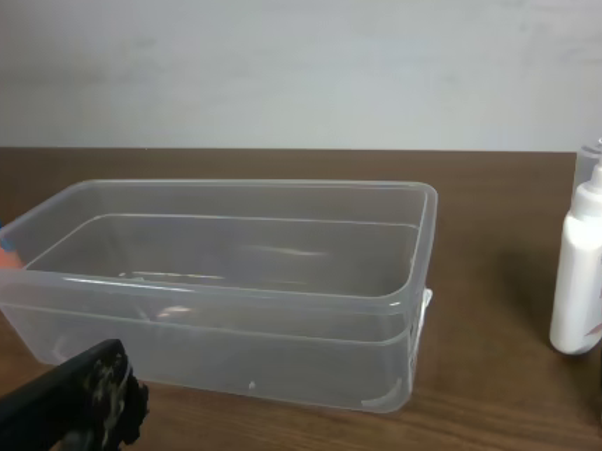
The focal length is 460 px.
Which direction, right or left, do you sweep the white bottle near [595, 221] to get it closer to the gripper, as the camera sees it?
left
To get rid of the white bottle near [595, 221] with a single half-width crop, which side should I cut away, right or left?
right
